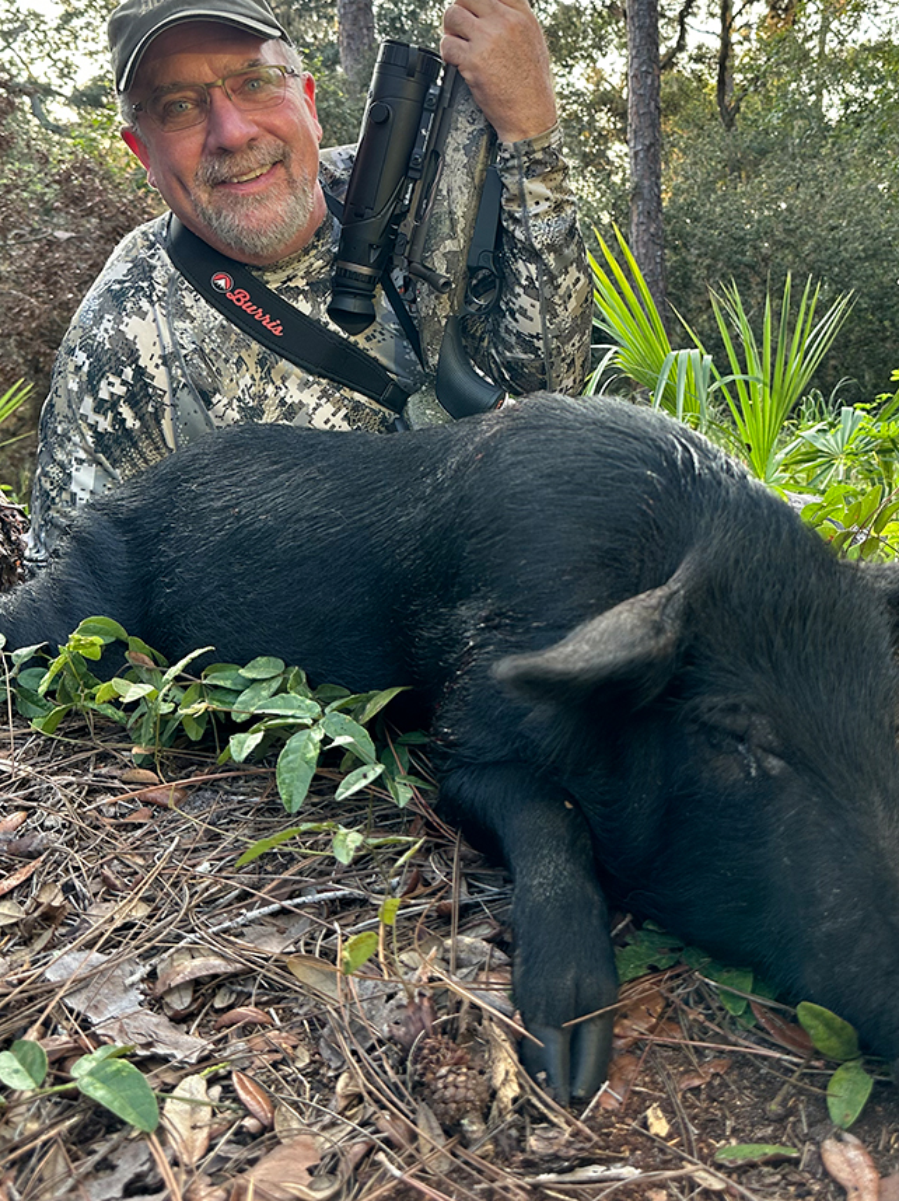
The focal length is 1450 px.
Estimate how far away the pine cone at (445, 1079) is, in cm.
65.4
